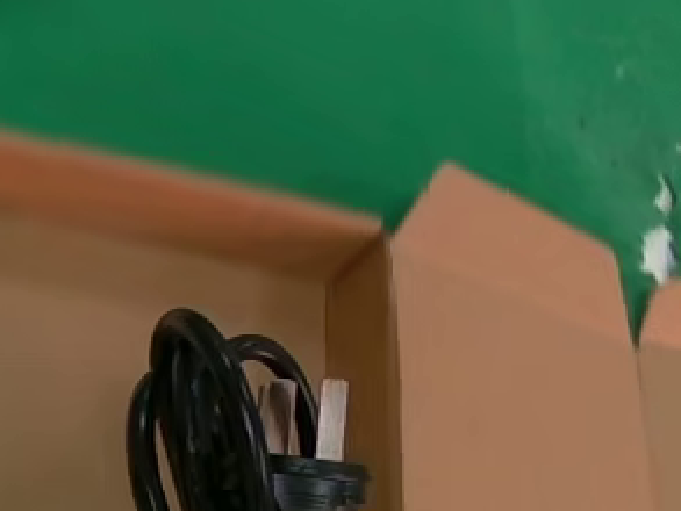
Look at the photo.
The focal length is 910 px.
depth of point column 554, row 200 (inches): 20
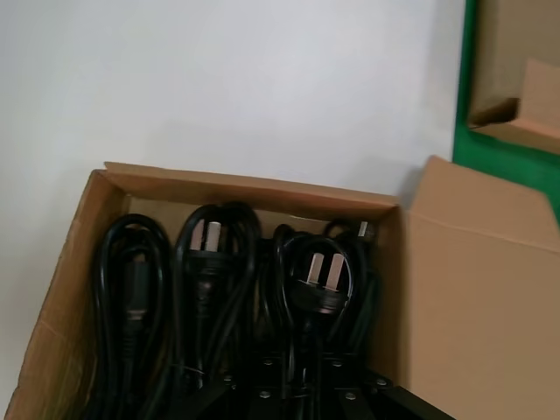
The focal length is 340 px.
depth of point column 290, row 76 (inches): 11
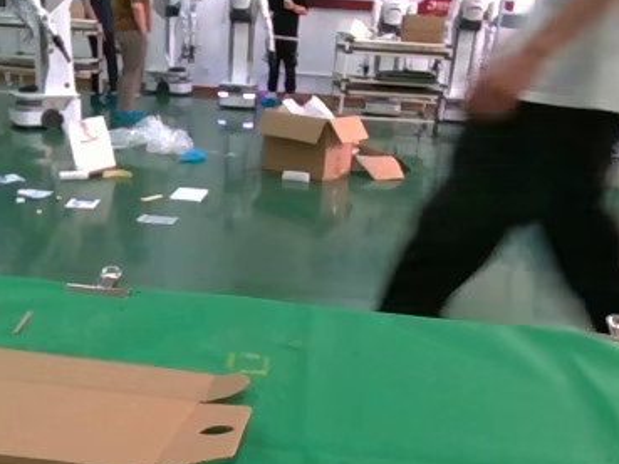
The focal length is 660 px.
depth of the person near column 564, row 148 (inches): 50
